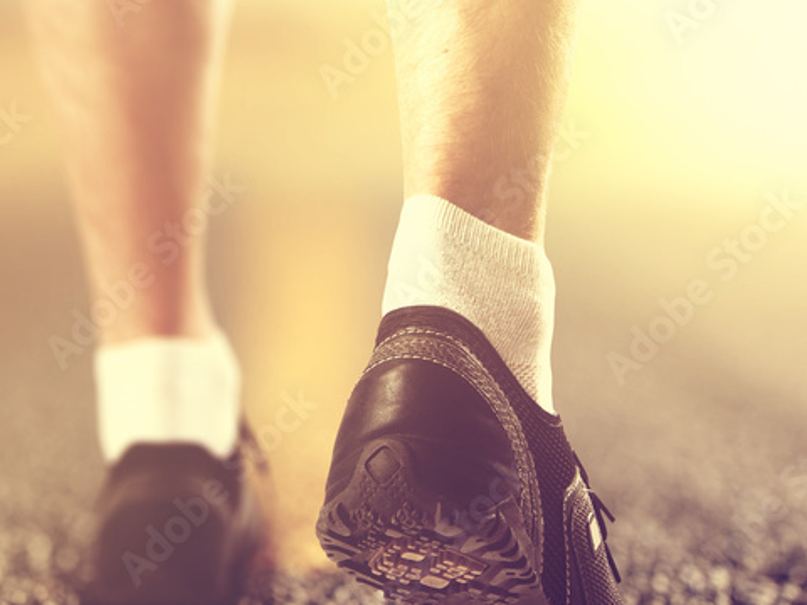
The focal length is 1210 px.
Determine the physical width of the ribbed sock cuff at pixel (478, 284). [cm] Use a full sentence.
The real-world width of the ribbed sock cuff at pixel (478, 284) is close to 6.7 cm.
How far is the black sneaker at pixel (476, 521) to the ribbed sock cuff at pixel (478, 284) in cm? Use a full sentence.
Taking depth into account, the black sneaker at pixel (476, 521) and the ribbed sock cuff at pixel (478, 284) are 11.2 cm apart.
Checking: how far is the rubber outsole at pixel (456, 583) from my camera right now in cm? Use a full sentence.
The camera is separated from the rubber outsole at pixel (456, 583) by 48.5 cm.
